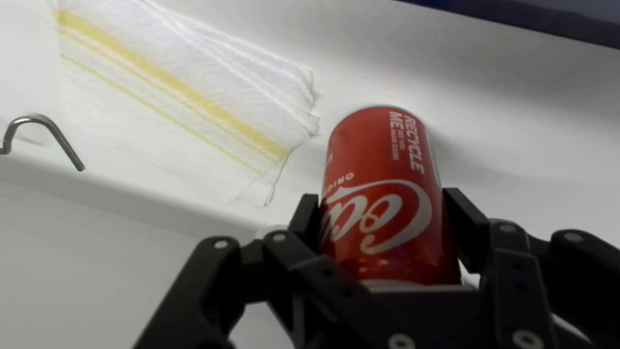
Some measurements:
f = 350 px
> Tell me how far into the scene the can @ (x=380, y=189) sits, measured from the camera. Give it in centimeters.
14.2 cm
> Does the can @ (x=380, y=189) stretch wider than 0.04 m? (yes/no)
yes
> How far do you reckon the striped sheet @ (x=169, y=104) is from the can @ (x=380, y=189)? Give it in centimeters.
15.6 cm
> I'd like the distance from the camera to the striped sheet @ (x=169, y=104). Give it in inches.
9.0 in
